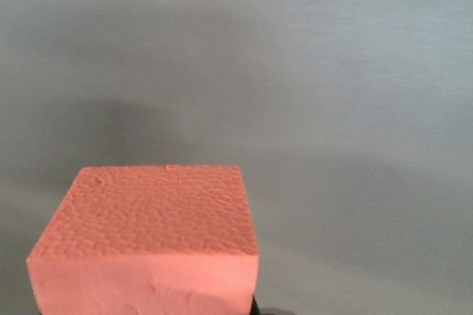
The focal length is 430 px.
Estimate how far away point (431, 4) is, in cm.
24.2
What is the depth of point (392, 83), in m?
0.26
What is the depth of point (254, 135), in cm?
27.5
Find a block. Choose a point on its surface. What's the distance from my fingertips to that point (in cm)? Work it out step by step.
Where the fingertips would meet: pixel (158, 285), depth ≈ 16.4 cm
Block: pixel (143, 263), depth ≈ 11.0 cm
Forward = object depth − fingertip depth = 11.0 − 16.4 = -5.4 cm
Right of the fingertips ≈ 0.0 cm
Down from the fingertips ≈ -2.5 cm
Total distance = √(forward² + right² + down²) = √((-5.4)² + 0.0² + (-2.5)²) = 6.0 cm
